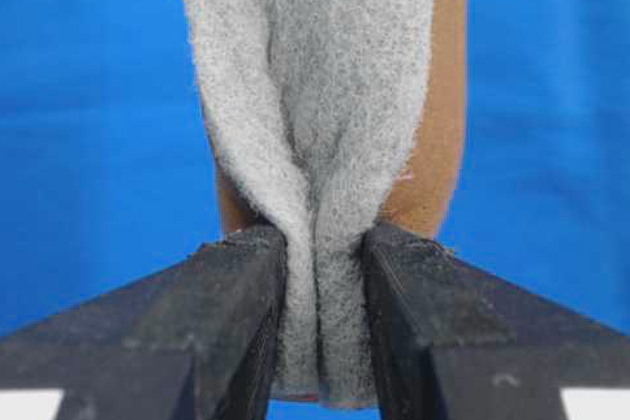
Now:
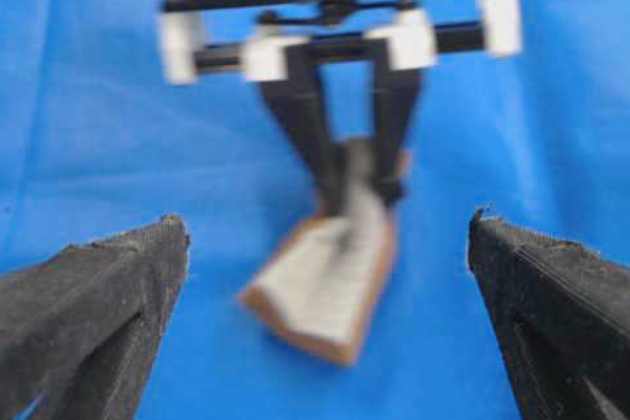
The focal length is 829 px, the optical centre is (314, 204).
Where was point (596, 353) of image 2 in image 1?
on the gripper
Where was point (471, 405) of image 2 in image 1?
hidden
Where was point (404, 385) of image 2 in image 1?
hidden
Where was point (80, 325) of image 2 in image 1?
on the gripper
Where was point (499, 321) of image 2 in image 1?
on the gripper
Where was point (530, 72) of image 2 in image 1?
out of view
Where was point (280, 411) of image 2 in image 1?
out of view
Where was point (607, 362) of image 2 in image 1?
on the gripper
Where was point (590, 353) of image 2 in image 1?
on the gripper
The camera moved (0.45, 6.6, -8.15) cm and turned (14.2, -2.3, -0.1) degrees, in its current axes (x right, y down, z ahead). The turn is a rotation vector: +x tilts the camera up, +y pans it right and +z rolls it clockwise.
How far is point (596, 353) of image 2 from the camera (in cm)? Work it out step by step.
Match in image 1: it moves with the camera, so can't triangulate
Estimated depth ≈ 10.2 cm
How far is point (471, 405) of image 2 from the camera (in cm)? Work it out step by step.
Match in image 1: hidden, so can't triangulate
Estimated depth ≈ 35.8 cm
